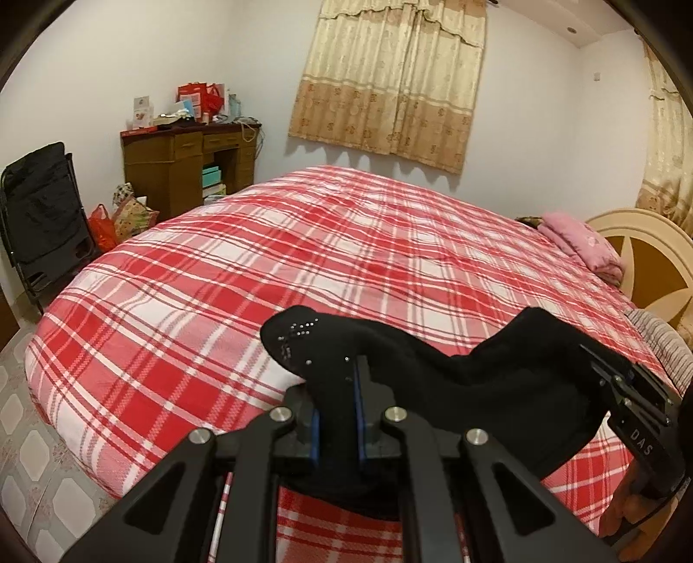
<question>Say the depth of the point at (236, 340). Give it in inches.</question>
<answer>9.3 inches</answer>
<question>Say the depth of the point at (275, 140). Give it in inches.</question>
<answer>82.1 inches</answer>
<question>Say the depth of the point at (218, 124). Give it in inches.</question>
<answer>56.2 inches</answer>
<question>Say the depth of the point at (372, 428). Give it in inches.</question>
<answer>3.1 inches</answer>
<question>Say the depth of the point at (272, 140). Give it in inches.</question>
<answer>82.2 inches</answer>
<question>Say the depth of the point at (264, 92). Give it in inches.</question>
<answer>71.9 inches</answer>
